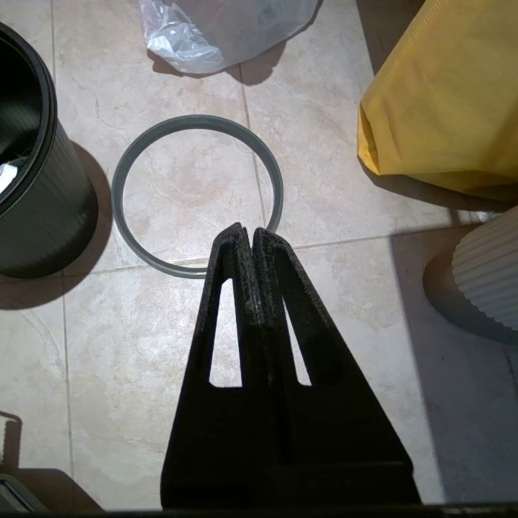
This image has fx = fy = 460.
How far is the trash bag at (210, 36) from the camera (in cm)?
73.4
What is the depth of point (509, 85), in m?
0.44
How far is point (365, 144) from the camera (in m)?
0.69
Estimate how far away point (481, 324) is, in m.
0.60
